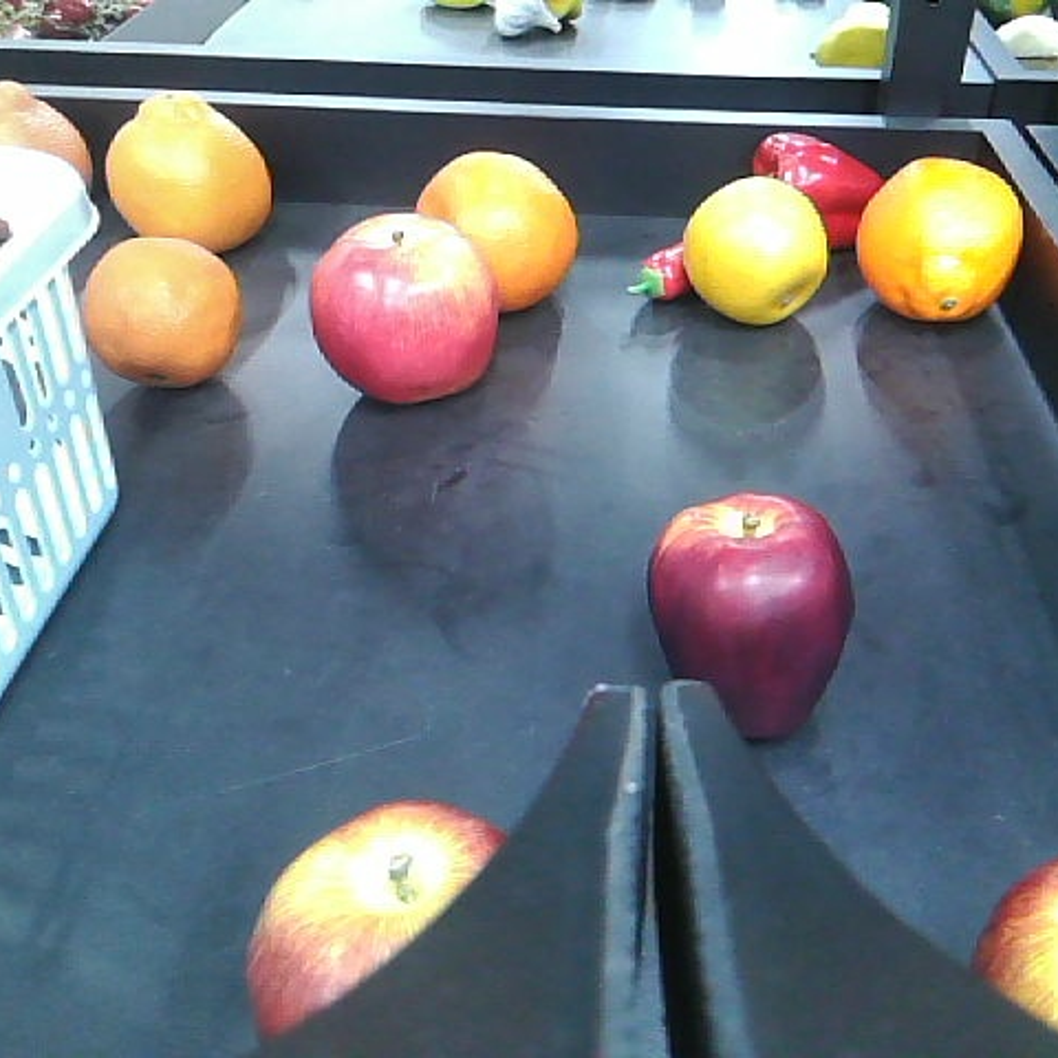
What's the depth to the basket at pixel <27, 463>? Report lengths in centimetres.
I'd estimate 41.6 cm.
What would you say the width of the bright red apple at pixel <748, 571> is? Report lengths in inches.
The bright red apple at pixel <748, 571>: about 2.8 in.
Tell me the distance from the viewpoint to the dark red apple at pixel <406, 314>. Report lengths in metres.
Its depth is about 0.537 m.
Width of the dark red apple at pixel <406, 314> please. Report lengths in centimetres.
Around 9.2 cm across.
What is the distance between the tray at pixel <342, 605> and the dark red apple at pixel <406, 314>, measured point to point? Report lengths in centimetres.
It's about 15.5 cm.
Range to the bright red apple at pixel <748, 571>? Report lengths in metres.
Roughly 0.368 m.
